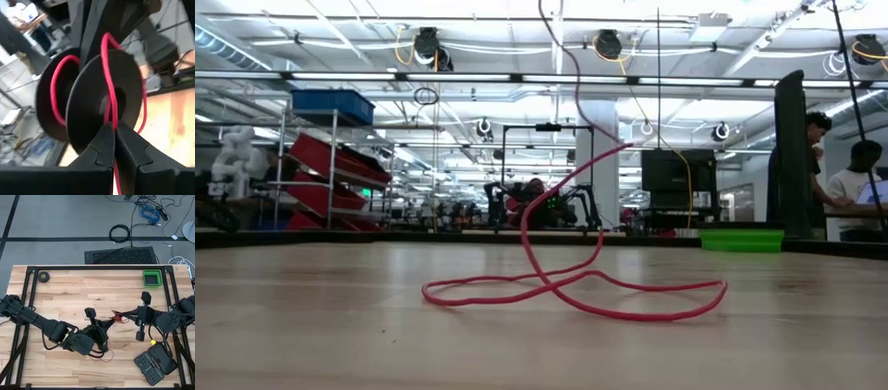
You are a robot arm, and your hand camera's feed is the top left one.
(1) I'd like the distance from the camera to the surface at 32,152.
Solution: 216.4 centimeters
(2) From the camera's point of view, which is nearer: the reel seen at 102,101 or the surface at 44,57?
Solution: the reel seen at 102,101
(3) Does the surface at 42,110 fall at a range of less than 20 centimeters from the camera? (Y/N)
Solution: Y
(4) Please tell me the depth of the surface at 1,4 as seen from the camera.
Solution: 333.5 centimeters
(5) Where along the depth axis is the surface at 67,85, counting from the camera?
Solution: 11.6 centimeters
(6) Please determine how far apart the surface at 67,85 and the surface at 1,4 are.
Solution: 402.4 centimeters
